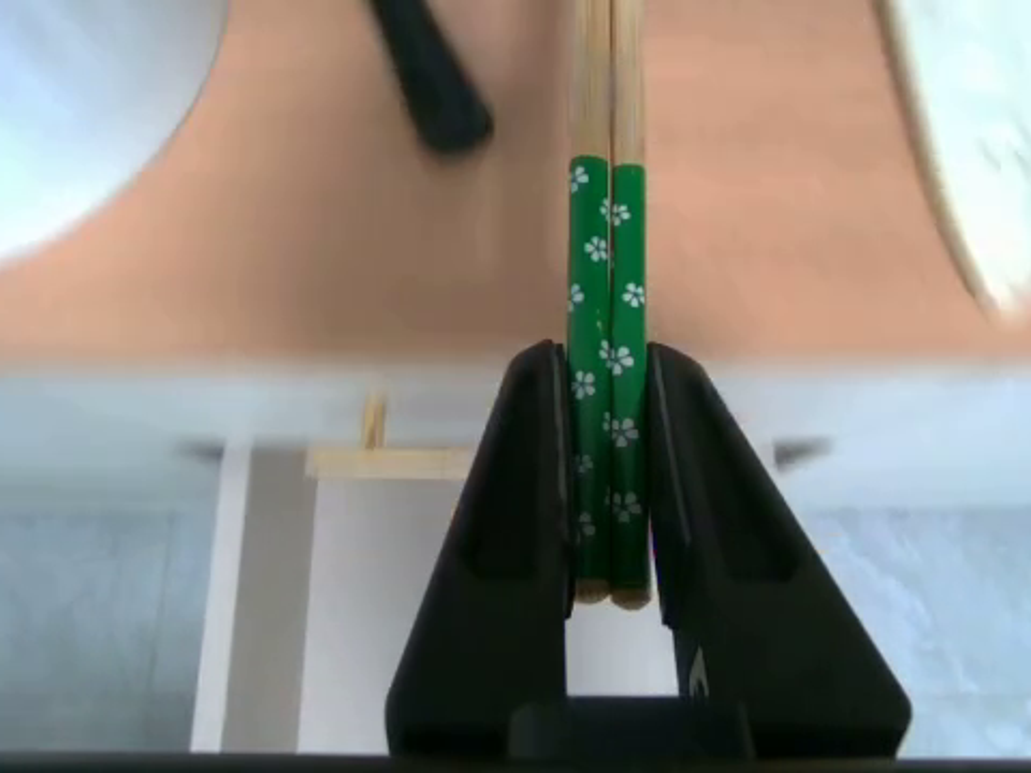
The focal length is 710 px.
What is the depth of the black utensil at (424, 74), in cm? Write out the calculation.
Physical span ≈ 1.8 cm
Endpoints: (399, 84), (460, 61)
Apparent span = √((460 − 399)² + (84 − 61)²) = 65 px
Depth = focal length × physical span ÷ apparent span = 710 × 1.8 ÷ 65 = 19.7 cm
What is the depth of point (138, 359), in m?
0.190
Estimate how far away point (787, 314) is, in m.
0.193
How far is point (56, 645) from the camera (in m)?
0.901
